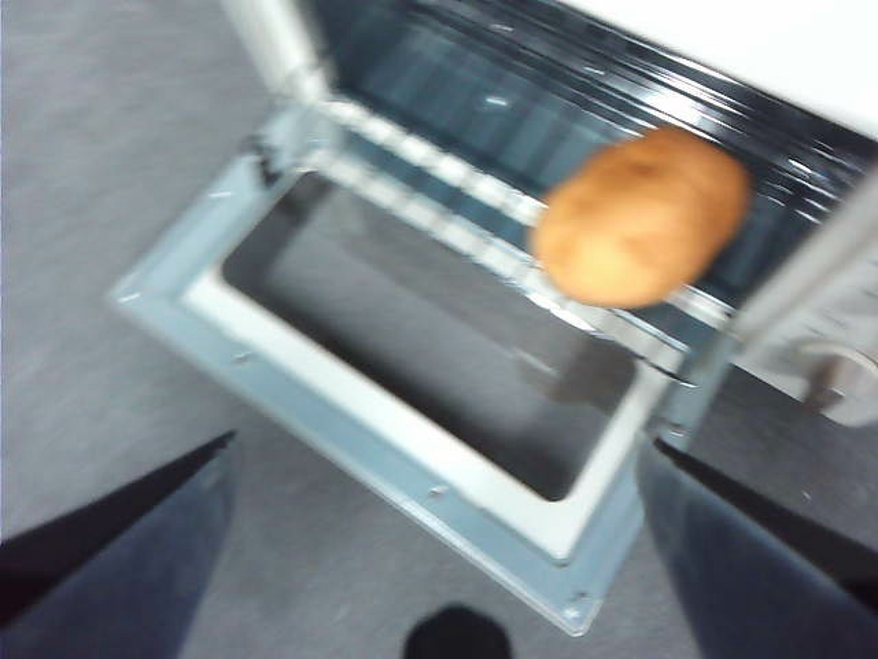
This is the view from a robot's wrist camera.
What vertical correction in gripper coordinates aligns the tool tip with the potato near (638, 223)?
2.1 cm up
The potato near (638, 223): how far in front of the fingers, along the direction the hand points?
about 13.4 cm
